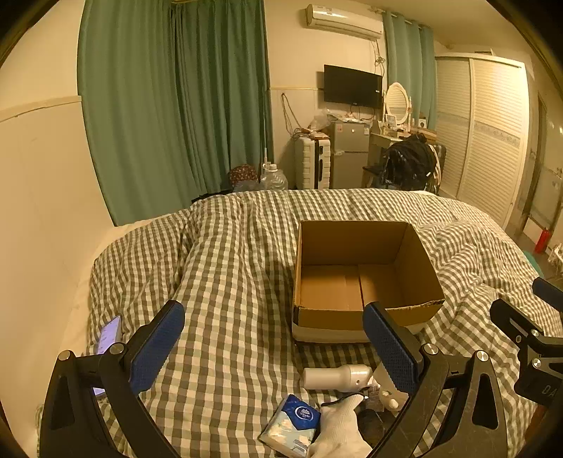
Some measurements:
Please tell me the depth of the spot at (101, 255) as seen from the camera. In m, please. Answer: About 0.485 m
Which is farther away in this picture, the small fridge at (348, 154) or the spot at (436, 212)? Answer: The small fridge at (348, 154)
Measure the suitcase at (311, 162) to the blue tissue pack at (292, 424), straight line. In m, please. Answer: About 1.966 m
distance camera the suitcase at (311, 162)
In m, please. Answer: About 1.879 m
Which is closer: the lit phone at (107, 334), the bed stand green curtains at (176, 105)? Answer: The lit phone
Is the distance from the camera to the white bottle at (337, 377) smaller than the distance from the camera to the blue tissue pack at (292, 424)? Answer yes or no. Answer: No
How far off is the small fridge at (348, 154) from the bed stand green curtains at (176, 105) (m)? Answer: About 1.754 m
